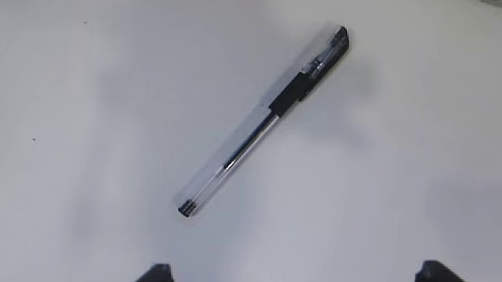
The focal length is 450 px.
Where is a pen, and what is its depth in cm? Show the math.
Pixel: (199, 192)
Opposite edges: (180, 213), (347, 34)
Apparent size = √((347 - 180)² + (213 - 34)²) = 245 px
True size ≈ 14.8 cm
Distance from the camera = focal length · true size / apparent size = 450 · 14.8 / 245 = 27.2 cm
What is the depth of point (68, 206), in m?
0.271
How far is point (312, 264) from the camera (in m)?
0.287
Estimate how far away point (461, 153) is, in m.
0.295
